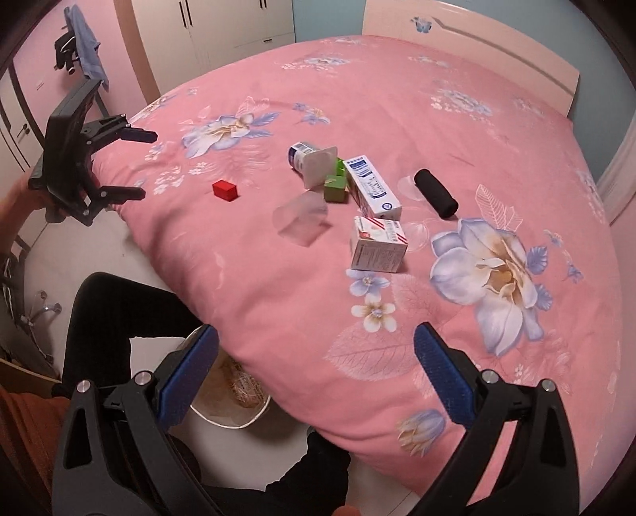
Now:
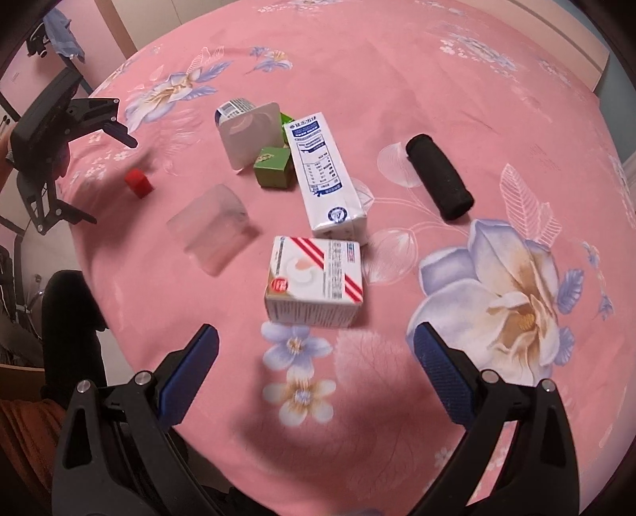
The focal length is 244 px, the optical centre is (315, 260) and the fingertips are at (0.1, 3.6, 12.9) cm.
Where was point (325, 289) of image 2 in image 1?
[388, 237]
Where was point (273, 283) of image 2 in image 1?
[362, 234]
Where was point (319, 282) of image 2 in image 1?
[384, 235]
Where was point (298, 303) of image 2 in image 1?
[375, 247]
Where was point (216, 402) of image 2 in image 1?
[318, 321]
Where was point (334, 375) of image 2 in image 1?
[393, 299]
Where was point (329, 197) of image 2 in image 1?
[380, 198]
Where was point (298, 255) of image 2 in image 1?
[370, 224]
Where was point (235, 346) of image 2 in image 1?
[330, 283]
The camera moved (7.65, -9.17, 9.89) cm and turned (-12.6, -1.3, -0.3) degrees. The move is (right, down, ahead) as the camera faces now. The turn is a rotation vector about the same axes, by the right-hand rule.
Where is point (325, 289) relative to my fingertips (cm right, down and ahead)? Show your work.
Match in image 1: (388, 237)
Lens distortion: small
With the camera's turn undone = (388, 237) rotated by (12.6, 1.3, 0.3) degrees = (398, 181)
Shift in y = 181 - 289 = -108 px
Pixels from centre = 181 - 260 = -79 px
Depth = (focal length * move down - pixels from centre * move ahead) / shift = (244 * (-9.17) - (-79) * 9.89) / (-108) = (-2237.48 - (-781.31)) / (-108) = -1456.17 / (-108) = 13.5 cm
Right of the camera = (x - centre x) * depth / focal length = (325 - 315) * 13.5 / 244 = 0.6 cm
Down from the camera = (y - centre y) * depth / focal length = (289 - 260) * 13.5 / 244 = 1.6 cm
Offset = (right, down, depth) - fingertips = (0.6, 1.6, 13.5) - (0.1, 3.6, 12.9) = (0.5, -2.0, 0.6) cm
Between the fingers? no
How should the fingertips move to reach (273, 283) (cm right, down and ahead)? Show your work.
Match in image 1: (362, 234)
Lens distortion: small
With the camera's turn undone = (362, 234) rotated by (12.6, 1.3, 0.3) degrees = (371, 178)
Shift in y = 178 - 283 = -105 px
Pixels from centre = 178 - 260 = -82 px
Depth = (focal length * move down - pixels from centre * move ahead) / shift = (244 * (-9.17) - (-82) * 9.89) / (-105) = (-2237.48 - (-810.98)) / (-105) = -1426.5 / (-105) = 13.6 cm
Right of the camera = (x - centre x) * depth / focal length = (273 - 315) * 13.6 / 244 = -2.3 cm
Down from the camera = (y - centre y) * depth / focal length = (283 - 260) * 13.6 / 244 = 1.3 cm
Offset = (right, down, depth) - fingertips = (-2.3, 1.3, 13.6) - (0.1, 3.6, 12.9) = (-2.4, -2.3, 0.7) cm
Between the fingers? no
